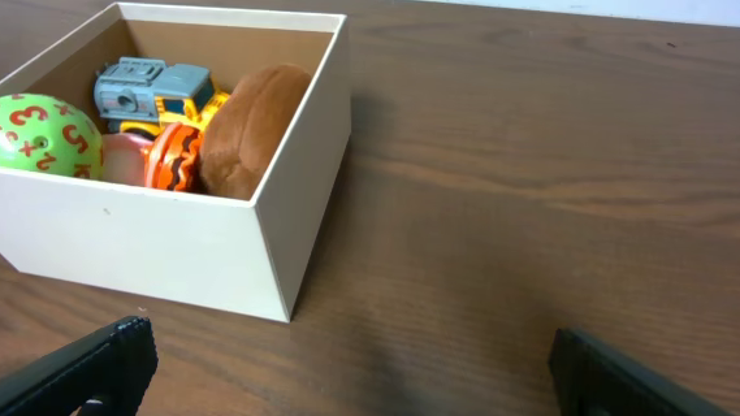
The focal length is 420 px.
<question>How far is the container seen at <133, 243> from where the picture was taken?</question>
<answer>Depth: 208 millimeters.</answer>
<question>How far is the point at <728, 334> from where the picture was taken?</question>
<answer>Depth: 245 millimeters.</answer>
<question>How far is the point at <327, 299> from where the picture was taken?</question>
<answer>Depth: 258 millimeters.</answer>
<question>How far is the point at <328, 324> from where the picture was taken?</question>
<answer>Depth: 247 millimeters.</answer>
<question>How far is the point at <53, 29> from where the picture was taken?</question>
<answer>Depth: 511 millimeters.</answer>
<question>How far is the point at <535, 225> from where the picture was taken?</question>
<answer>Depth: 298 millimeters.</answer>
